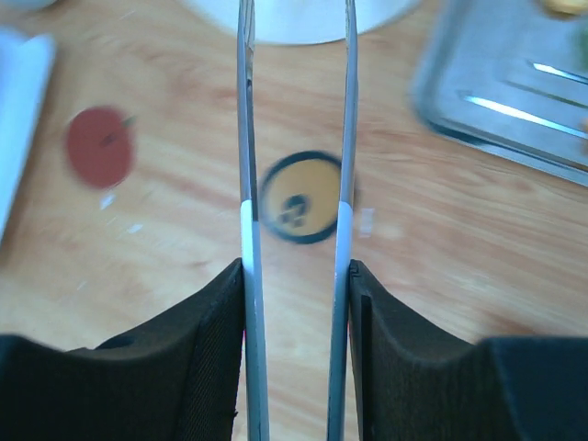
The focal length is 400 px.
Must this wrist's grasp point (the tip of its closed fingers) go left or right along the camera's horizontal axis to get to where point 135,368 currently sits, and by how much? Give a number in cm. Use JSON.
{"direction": "left", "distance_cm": 2.3}

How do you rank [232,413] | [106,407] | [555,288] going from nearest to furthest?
[106,407] → [232,413] → [555,288]

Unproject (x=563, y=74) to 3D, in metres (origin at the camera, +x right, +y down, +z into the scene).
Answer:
(0.227, -0.123, 0.316)

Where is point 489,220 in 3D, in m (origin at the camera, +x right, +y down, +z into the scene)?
(0.164, 0.000, 0.321)

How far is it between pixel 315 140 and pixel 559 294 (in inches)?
9.50

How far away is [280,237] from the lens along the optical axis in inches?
14.05

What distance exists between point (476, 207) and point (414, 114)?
0.096m

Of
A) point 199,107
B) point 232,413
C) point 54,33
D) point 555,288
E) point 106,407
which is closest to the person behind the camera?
point 106,407

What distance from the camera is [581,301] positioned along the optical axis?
0.988ft

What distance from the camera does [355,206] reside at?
34.5 cm

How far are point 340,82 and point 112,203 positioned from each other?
24.8 centimetres

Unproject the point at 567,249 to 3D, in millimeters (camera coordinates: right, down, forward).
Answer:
(222, 23, 306)

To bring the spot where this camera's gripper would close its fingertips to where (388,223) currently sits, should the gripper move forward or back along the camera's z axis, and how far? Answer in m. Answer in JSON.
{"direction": "forward", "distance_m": 0.189}

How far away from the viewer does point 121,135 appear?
15.72 inches

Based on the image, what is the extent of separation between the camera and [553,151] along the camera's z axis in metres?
0.311

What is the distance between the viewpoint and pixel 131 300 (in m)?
0.383

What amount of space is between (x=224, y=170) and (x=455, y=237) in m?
0.215

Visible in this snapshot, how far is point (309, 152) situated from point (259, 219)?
0.076 meters

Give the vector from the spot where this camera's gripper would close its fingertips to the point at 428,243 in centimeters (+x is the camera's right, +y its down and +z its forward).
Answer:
(11.2, 0.1, 18.1)

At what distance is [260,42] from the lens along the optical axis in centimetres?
37.5

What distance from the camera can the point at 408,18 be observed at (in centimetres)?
34.7

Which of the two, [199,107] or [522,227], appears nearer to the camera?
[522,227]

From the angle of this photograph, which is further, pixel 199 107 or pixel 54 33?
pixel 54 33

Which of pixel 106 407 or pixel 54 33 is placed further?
pixel 54 33

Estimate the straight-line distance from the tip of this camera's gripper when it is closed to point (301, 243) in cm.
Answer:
20.3

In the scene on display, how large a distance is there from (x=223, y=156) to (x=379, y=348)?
328 mm

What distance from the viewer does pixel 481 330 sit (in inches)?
12.43
